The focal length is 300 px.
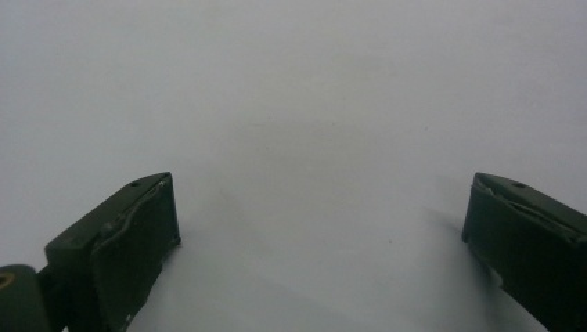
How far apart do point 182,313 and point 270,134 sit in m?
0.072

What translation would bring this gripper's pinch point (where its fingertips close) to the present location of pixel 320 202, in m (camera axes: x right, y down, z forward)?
(0.001, 0.007, -0.004)

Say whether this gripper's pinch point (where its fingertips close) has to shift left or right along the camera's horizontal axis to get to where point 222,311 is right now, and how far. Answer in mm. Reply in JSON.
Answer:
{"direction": "left", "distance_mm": 30}

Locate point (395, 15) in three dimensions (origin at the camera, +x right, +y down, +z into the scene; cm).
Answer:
(6.2, -9.1, 18.2)

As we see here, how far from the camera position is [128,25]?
178mm

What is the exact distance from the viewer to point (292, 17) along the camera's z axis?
0.596ft

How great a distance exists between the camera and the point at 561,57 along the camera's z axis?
0.513 feet

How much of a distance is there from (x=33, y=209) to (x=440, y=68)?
18.5 centimetres

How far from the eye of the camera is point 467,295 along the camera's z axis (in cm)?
9.0

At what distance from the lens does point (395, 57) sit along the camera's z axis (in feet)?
0.514

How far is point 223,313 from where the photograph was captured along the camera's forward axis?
88 mm

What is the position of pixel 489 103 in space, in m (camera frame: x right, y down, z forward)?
(0.089, -0.028, 0.136)

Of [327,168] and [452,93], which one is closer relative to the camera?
[327,168]

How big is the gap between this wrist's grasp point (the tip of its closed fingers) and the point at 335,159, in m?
0.013

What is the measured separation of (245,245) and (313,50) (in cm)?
11.1

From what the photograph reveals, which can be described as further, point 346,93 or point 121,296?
point 346,93

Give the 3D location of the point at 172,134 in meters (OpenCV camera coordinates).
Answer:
(-0.051, -0.013, 0.127)

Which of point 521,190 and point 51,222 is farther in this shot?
point 51,222

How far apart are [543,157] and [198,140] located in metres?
0.138

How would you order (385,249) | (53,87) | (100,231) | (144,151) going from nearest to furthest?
(100,231) → (385,249) → (144,151) → (53,87)

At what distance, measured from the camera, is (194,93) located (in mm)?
142

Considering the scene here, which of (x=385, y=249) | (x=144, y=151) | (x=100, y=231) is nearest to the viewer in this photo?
(x=100, y=231)

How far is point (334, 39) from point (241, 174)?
3.93 inches

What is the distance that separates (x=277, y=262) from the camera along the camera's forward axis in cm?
9.7

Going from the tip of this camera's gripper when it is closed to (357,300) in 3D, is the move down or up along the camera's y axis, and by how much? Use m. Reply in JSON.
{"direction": "down", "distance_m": 0.034}

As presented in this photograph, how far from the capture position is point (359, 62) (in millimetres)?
154

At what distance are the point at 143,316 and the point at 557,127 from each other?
0.560 feet
